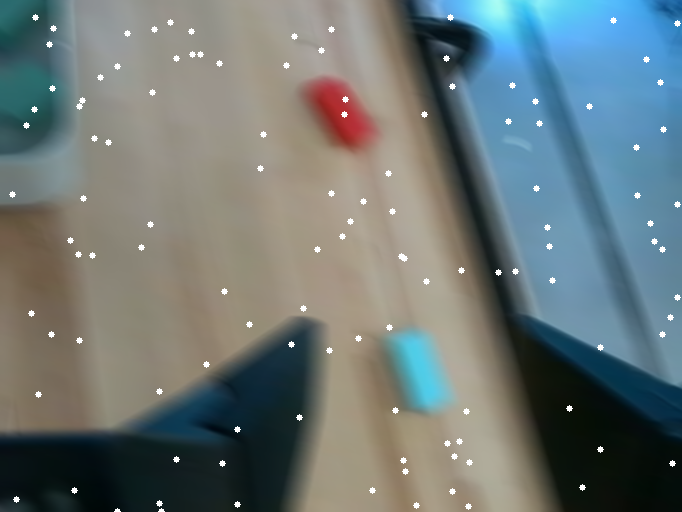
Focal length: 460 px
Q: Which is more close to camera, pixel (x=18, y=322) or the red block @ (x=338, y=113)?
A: pixel (x=18, y=322)
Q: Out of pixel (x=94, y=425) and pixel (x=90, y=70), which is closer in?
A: pixel (x=94, y=425)
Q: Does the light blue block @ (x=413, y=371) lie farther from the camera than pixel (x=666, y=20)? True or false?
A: false
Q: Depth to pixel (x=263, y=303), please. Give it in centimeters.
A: 35.0cm
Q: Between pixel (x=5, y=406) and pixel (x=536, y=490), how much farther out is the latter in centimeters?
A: 9.9cm
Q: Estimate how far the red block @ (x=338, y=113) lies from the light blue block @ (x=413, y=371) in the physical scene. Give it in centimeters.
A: 22.8cm
